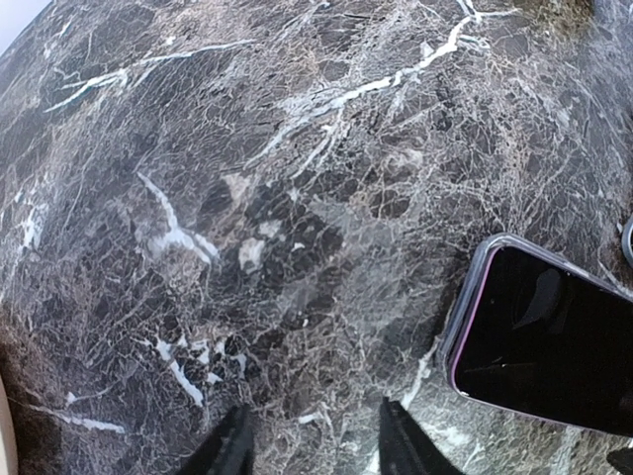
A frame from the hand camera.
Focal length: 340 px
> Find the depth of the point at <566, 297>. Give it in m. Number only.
0.126
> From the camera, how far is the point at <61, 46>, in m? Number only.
0.207
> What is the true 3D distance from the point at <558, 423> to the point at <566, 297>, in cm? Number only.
6.3
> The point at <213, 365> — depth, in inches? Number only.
5.9
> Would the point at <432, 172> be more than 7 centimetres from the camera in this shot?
Yes
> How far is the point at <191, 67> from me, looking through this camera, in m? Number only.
0.185
